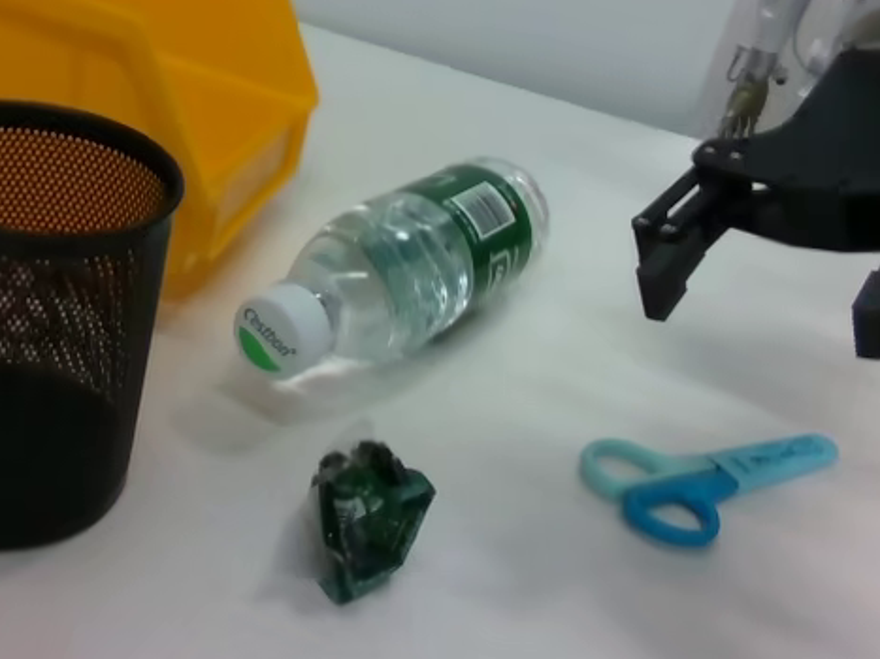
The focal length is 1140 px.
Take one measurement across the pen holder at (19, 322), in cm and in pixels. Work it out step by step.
Real size ≈ 13.0 cm
Edge pixels: (15, 548), (29, 104)
Size in the image = √((29 − 15)² + (548 − 104)²) = 444 px
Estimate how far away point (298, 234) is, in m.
0.54
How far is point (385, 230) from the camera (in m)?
0.44
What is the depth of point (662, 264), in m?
0.41
